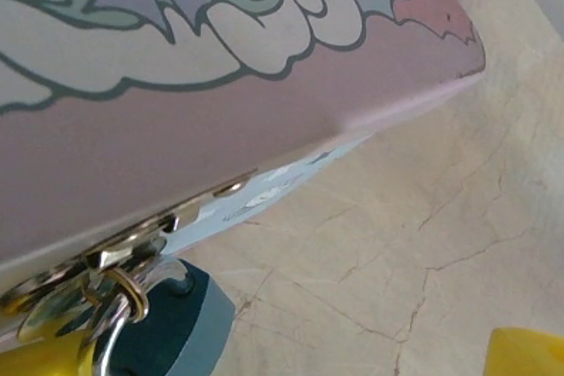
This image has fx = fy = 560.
1. Does the right half of the photo contain less or more of the padlock seen at <173, 353> than the left half?
less
2. To turn away from the padlock seen at <173, 353>, should the wrist camera pan right or left?
right
